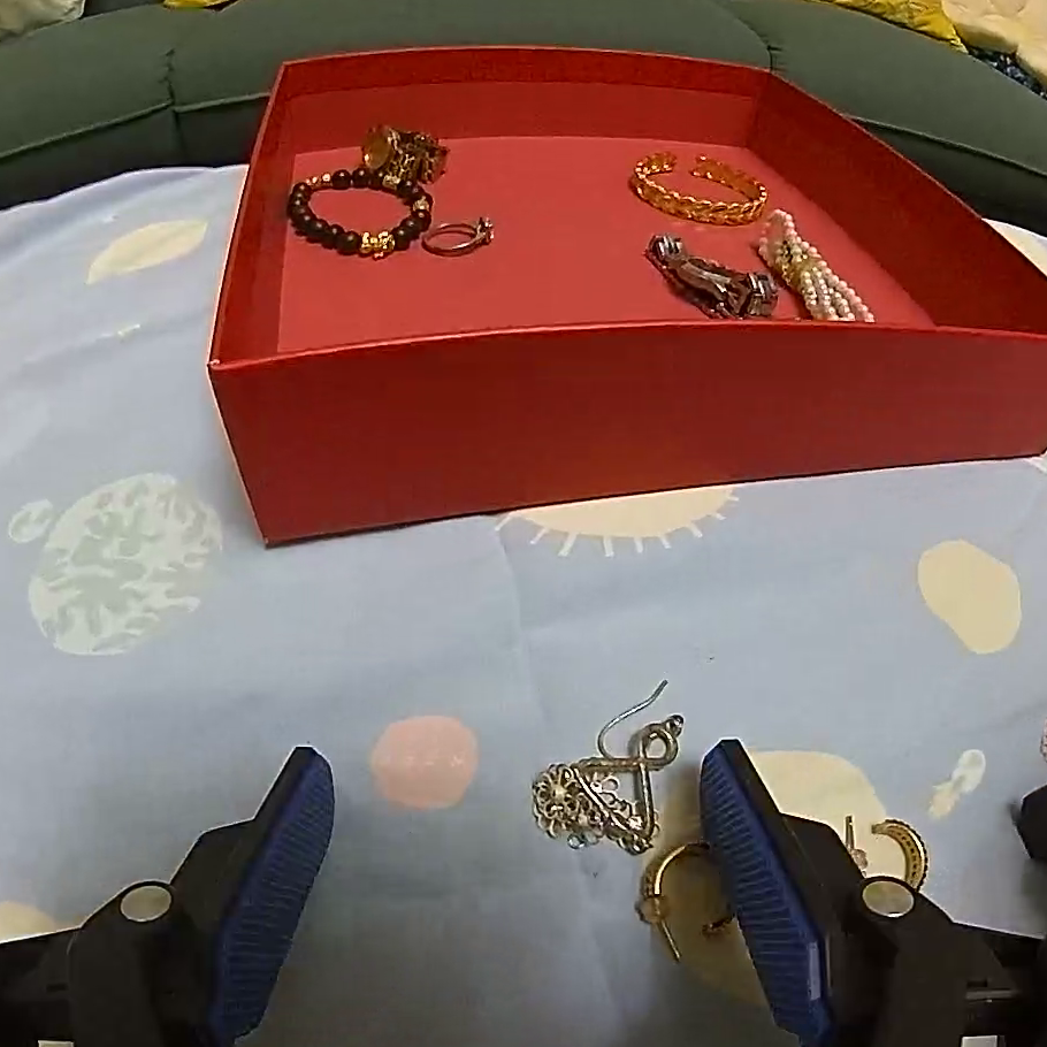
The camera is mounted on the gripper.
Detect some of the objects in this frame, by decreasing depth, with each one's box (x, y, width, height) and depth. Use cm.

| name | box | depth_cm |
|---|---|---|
| gold bracelet | [629, 152, 140, 74] | 25.7 |
| black bead bracelet | [286, 168, 147, 91] | 22.0 |
| pearl bracelet | [757, 209, 117, 113] | 21.2 |
| gold hoop earring | [871, 818, 59, 73] | 11.9 |
| gold hoop earring | [637, 840, 97, 122] | 11.2 |

